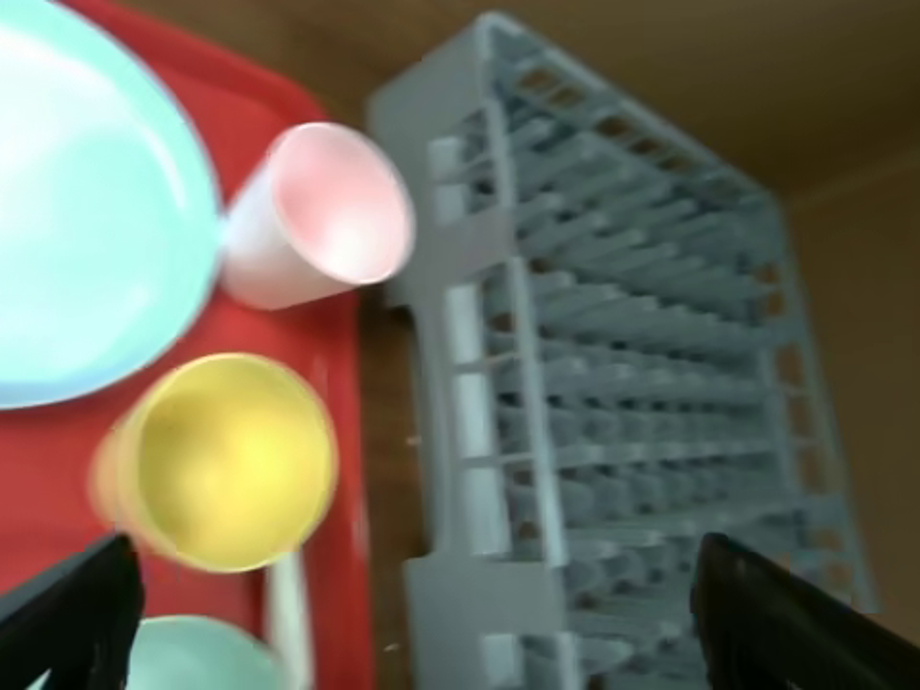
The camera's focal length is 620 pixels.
Question: Suppose a robot drags the pink cup @ <321, 211> a little to the right. Relative to the image, is that toward the centre or away from the centre?
Answer: toward the centre

Question: The pale blue plate @ <14, 227> lands on which side, right or left, if the image is flipped side-to-side?
Answer: right

